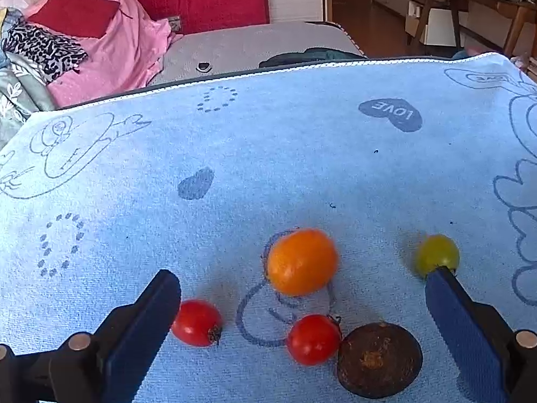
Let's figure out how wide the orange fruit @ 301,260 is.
41 mm
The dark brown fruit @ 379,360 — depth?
135 mm
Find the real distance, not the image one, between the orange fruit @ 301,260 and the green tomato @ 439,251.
82 mm
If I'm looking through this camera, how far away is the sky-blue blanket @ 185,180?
271 mm
